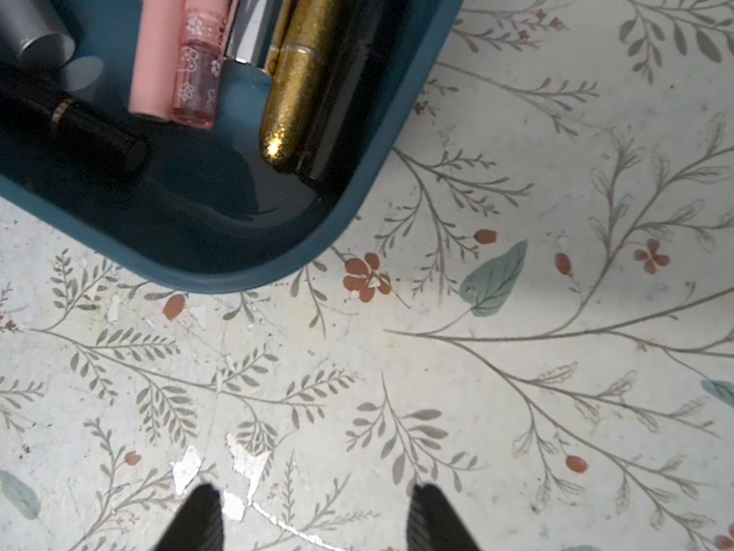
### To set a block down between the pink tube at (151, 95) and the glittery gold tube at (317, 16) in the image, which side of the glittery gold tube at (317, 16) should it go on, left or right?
left

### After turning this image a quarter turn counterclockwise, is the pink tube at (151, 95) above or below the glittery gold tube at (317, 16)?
below

